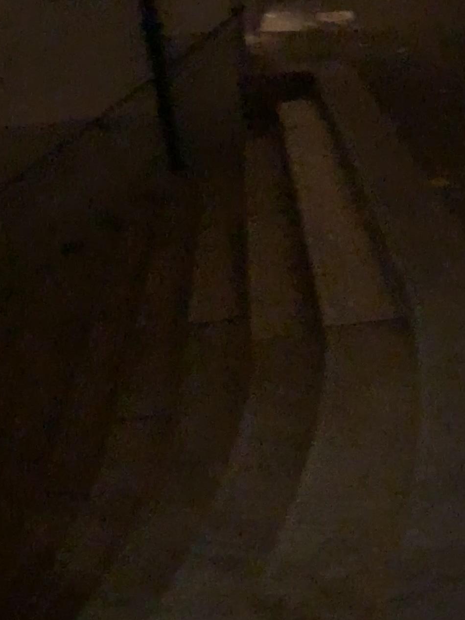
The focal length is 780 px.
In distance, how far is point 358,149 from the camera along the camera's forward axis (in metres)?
4.38

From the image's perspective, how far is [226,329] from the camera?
12.2ft

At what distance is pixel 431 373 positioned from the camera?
2332mm

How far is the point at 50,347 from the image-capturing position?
4881mm

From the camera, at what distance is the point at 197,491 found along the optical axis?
2.77 metres

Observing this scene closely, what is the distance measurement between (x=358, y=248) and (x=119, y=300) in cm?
184

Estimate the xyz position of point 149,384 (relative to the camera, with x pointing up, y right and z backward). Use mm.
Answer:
(-362, -402, -3795)

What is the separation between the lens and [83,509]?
126 inches

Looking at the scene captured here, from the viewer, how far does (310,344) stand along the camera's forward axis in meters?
3.22

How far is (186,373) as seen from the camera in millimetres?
3627

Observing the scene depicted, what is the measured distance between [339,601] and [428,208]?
212cm

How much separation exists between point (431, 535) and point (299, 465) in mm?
793

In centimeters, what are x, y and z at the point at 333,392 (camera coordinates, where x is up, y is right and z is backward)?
(-30, 36, -281)

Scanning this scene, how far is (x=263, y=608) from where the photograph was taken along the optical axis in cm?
189

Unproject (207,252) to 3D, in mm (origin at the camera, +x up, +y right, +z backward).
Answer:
(345, -146, -4668)

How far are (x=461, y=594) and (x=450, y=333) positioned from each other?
1.07 metres
